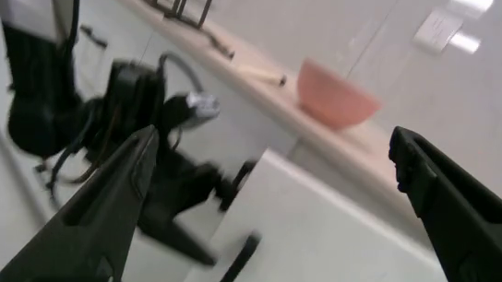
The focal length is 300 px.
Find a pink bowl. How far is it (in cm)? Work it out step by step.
Location: (335, 101)
Endpoints: (297, 79), (363, 119)
Size in the image = sqrt((363 - 297)**2 + (119 - 79)**2) = 77 px
Actual size ~ 11.8 cm
Distance from the camera = focal length * actual size / size in the image = 300 * 11.8 / 77 = 46.0 cm
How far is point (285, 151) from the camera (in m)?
0.42
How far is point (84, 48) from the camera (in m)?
0.77
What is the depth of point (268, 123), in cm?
44.1
